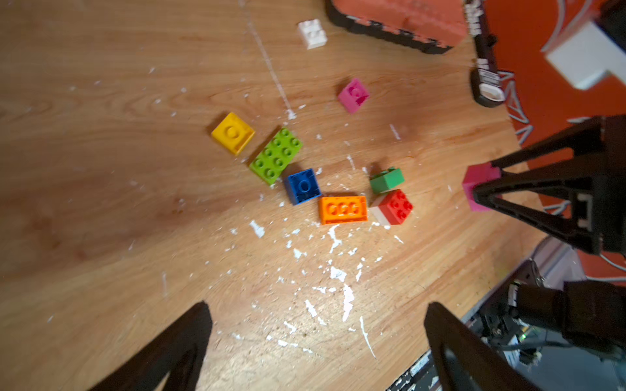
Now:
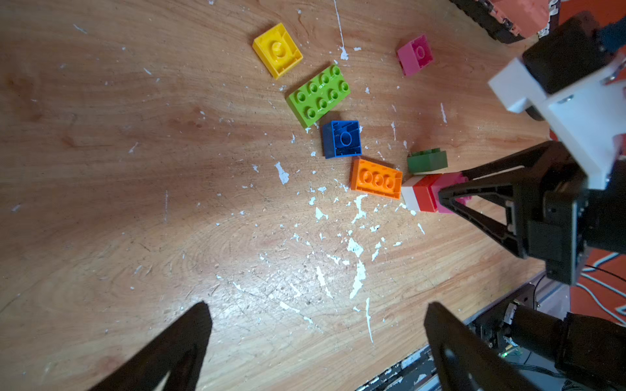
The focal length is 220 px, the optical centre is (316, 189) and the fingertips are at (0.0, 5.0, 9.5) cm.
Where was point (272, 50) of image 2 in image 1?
[228, 134]
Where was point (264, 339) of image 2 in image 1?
[270, 378]
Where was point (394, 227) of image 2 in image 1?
[371, 246]
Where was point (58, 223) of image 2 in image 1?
[83, 321]
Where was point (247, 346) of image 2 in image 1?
[256, 388]
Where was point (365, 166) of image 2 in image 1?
[330, 201]
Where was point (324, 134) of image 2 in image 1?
[287, 185]
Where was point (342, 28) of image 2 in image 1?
[285, 95]
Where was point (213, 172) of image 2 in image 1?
[199, 245]
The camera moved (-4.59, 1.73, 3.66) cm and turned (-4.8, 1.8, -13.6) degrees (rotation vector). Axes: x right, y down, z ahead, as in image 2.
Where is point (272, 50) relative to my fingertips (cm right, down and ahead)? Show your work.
Same point in image 1: (228, 134)
Lens distortion: small, but non-square pixels can throw off triangulation
Depth by eye ≈ 18.8 cm
Right of the camera ≈ -3.8 cm
Down from the camera ≈ -11.1 cm
Offset = (right, down, depth) − fingertips = (-3.8, -11.1, 18.8) − (0.0, 5.0, 9.5) = (-3.8, -16.1, 9.3) cm
Would closing now pinch that exact spot? no
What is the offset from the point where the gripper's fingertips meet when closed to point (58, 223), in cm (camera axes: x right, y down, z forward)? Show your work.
Same point in image 1: (83, 321)
Lens distortion: small, but non-square pixels can throw off triangulation
Depth by eye ≈ 13.7 cm
Right of the camera ≈ -16.2 cm
Down from the camera ≈ 2.0 cm
Offset = (right, down, depth) − fingertips = (-16.2, 2.0, 13.7) − (0.0, 5.0, 9.5) = (-16.2, -3.0, 4.2) cm
Would closing now pinch that exact spot? no
